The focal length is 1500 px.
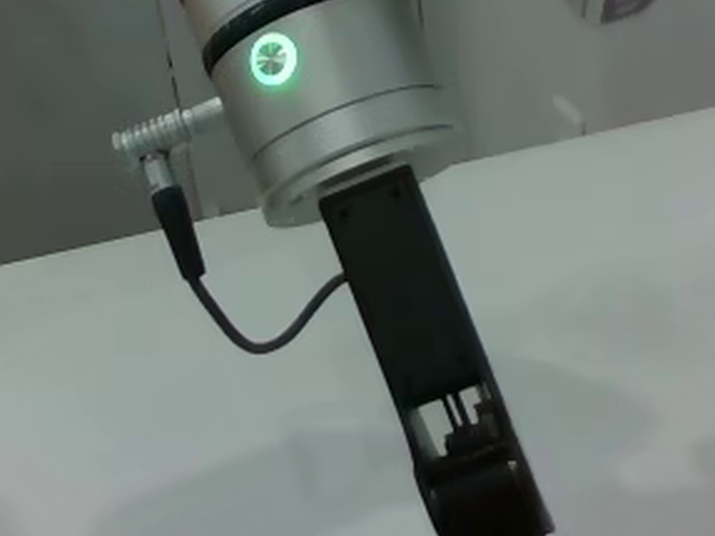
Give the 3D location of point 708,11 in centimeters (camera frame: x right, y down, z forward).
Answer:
(27.0, -19.8, 117.6)

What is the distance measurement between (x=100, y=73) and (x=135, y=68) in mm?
41

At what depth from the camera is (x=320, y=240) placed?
73.2cm

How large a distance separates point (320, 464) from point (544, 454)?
8.2 cm

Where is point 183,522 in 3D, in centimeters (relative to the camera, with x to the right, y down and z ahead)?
(-6.2, 9.0, 53.3)

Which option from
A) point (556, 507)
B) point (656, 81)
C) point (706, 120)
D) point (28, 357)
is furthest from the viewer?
point (656, 81)

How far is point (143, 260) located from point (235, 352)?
0.370ft

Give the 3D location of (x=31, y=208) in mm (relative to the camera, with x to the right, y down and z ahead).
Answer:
(-396, -73, 1816)

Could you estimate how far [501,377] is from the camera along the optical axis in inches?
23.70

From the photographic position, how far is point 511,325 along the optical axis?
641mm

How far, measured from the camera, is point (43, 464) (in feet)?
1.887

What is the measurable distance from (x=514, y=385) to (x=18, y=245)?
133.0cm

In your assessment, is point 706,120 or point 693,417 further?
point 706,120

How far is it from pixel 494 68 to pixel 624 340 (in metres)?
1.069

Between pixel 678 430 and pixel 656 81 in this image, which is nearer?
pixel 678 430

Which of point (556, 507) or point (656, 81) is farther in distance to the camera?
point (656, 81)

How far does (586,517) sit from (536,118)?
1.093 metres

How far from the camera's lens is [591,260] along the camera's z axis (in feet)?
2.254

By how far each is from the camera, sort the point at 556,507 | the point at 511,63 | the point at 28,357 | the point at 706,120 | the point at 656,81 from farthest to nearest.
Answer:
the point at 511,63
the point at 656,81
the point at 706,120
the point at 28,357
the point at 556,507

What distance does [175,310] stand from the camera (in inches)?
26.84

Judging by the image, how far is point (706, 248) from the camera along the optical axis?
2.252 ft

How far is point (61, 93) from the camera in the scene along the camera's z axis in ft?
5.752

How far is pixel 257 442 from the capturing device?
0.576 metres
